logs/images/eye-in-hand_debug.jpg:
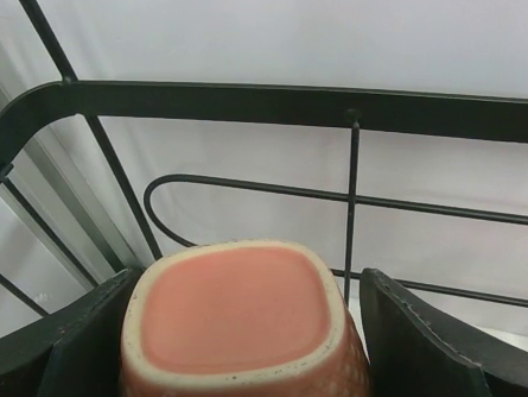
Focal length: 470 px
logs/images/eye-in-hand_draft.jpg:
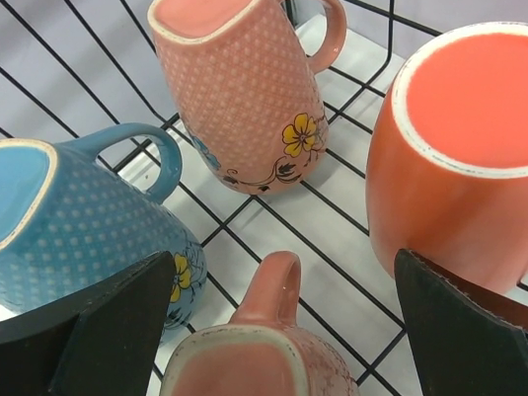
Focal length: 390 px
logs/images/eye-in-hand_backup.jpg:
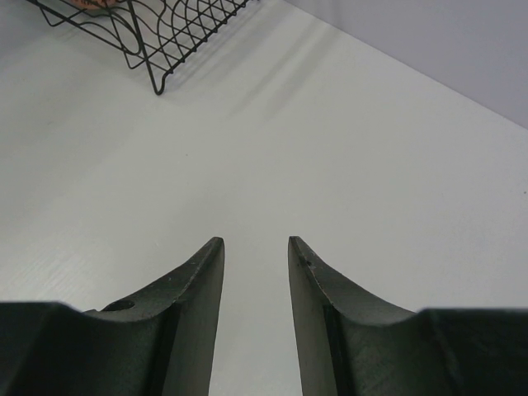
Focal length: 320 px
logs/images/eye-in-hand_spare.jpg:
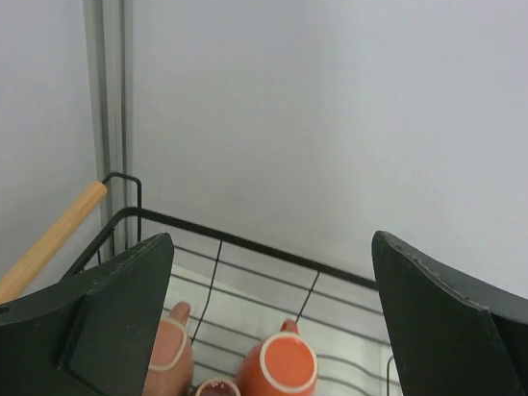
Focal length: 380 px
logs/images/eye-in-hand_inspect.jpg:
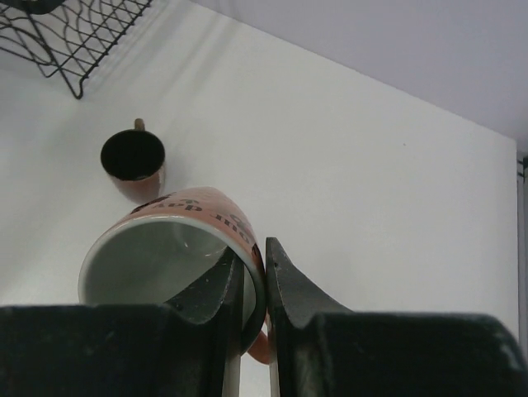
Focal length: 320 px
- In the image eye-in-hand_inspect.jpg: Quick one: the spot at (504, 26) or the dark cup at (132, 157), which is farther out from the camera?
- the spot at (504, 26)
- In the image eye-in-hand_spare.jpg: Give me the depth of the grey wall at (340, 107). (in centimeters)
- 33.7 centimetres
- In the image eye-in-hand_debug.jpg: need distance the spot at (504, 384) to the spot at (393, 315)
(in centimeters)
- 5.0 centimetres
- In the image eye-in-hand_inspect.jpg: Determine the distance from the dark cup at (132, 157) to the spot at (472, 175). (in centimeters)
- 52.5 centimetres
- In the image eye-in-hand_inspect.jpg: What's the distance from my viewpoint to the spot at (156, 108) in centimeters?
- 48.1 centimetres
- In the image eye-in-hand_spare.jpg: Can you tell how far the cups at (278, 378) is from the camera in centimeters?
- 34.9 centimetres
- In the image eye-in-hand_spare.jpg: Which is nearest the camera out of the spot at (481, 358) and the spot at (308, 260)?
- the spot at (481, 358)
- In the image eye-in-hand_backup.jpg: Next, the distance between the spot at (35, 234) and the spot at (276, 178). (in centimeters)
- 26.3 centimetres
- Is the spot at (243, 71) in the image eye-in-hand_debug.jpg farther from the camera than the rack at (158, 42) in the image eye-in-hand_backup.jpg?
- no
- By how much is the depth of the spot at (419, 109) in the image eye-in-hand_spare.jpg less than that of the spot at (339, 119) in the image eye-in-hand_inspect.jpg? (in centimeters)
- 21.6 centimetres
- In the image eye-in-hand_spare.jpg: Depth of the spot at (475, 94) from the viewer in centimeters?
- 29.7 centimetres
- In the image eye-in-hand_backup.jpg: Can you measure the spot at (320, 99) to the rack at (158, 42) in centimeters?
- 25.4 centimetres
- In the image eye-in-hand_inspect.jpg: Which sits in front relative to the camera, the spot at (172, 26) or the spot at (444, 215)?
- the spot at (444, 215)
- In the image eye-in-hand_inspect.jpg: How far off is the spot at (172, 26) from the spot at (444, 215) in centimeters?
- 54.9 centimetres
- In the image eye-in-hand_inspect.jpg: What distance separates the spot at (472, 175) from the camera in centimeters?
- 53.2 centimetres
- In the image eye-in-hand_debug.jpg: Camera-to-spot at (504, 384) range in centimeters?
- 6.2 centimetres
